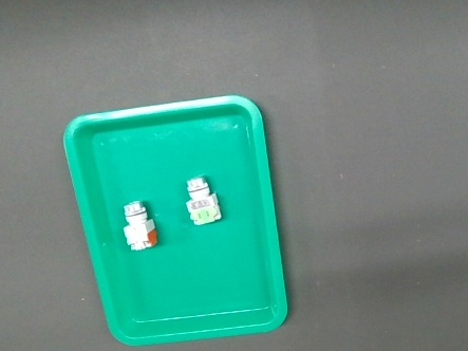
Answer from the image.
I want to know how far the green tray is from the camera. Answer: It's 0.608 meters away.
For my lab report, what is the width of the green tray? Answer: Looks like 0.263 meters.
